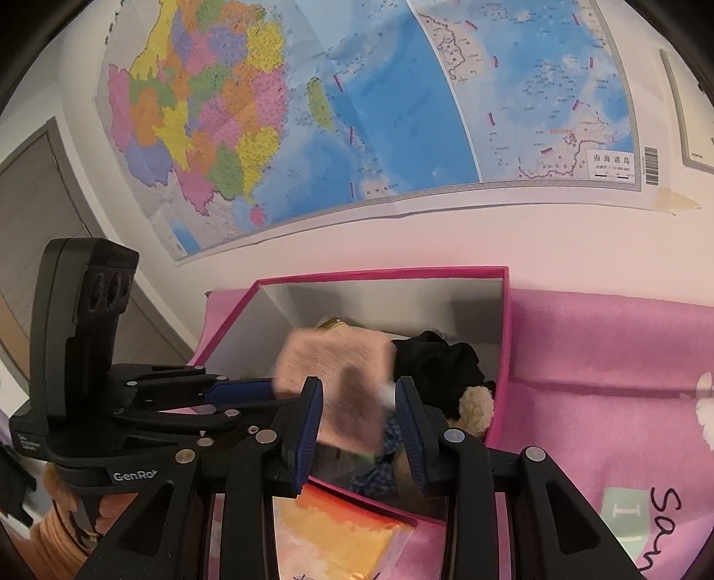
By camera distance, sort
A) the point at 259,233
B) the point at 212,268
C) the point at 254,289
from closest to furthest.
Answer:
the point at 254,289 < the point at 259,233 < the point at 212,268

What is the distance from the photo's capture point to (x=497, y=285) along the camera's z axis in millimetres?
190

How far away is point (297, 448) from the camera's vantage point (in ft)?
0.24

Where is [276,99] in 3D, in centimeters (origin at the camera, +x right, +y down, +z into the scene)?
(-7.6, -19.6, 18.8)

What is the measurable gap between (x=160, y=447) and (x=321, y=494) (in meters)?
0.12

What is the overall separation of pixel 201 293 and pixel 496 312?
750mm

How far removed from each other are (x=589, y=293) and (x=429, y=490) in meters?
0.22

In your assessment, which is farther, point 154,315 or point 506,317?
point 154,315

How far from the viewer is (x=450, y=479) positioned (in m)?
0.07

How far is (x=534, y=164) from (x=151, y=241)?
37.04 inches

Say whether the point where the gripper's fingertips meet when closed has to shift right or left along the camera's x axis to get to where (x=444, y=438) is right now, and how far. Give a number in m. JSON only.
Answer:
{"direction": "right", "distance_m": 0.025}

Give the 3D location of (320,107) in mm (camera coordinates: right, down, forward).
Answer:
(-33, -172, 182)

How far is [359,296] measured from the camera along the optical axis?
10.57 inches

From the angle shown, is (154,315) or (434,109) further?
(154,315)

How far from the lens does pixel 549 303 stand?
0.635 feet

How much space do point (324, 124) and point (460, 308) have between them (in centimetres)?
19.7

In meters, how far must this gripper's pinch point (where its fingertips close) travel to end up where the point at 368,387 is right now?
0.02

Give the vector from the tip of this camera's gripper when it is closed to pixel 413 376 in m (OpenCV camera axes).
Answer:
(0.035, 0.006, 0.051)

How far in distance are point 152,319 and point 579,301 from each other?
5.218 feet

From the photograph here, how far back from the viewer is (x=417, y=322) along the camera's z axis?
0.26m

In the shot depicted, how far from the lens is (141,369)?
0.460 ft

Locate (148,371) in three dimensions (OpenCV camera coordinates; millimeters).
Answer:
(-140, 39, 140)

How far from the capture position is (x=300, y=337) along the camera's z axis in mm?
186

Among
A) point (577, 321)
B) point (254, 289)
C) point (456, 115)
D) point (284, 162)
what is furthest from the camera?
point (254, 289)

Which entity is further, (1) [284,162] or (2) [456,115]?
(1) [284,162]

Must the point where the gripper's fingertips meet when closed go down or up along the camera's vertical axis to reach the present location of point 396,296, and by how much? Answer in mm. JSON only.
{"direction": "up", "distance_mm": 52}

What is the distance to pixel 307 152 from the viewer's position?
223mm
